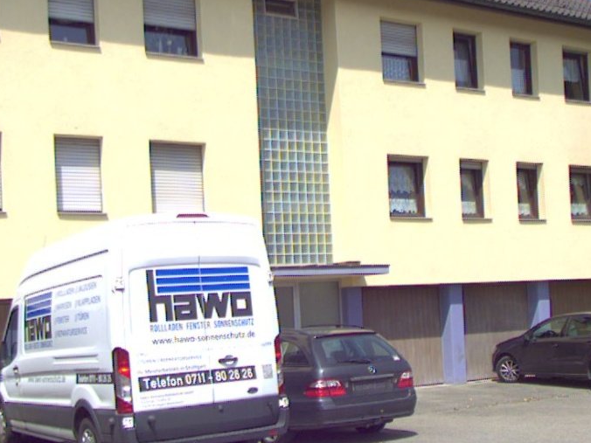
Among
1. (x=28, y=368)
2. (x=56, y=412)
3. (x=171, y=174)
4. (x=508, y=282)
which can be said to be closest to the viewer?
(x=56, y=412)

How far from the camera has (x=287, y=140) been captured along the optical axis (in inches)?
692

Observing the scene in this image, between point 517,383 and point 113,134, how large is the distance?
378 inches

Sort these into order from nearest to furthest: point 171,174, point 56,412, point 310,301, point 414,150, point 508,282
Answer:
point 56,412 → point 171,174 → point 310,301 → point 414,150 → point 508,282

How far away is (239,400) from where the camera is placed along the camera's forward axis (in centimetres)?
885

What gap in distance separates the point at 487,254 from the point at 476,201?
121 centimetres

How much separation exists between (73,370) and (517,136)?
541 inches

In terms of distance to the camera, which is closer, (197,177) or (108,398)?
(108,398)

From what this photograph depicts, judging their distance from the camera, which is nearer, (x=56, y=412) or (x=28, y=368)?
(x=56, y=412)

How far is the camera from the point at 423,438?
1109cm

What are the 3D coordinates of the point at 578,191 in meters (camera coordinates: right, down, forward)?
(6.71, -0.63, 21.60)

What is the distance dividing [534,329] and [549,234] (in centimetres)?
322

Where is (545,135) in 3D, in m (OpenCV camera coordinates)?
(5.71, -1.86, 20.96)

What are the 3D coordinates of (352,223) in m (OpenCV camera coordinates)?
(1.12, 0.06, 17.63)

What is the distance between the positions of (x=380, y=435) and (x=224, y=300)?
12.1 feet

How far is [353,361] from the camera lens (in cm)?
1097

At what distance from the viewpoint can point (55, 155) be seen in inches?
574

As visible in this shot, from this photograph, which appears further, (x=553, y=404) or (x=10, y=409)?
(x=553, y=404)

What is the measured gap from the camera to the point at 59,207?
14495 millimetres

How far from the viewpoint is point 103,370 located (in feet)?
28.3

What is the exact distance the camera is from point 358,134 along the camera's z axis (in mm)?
17929

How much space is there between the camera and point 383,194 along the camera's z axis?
18.1 m

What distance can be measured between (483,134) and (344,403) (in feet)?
34.6
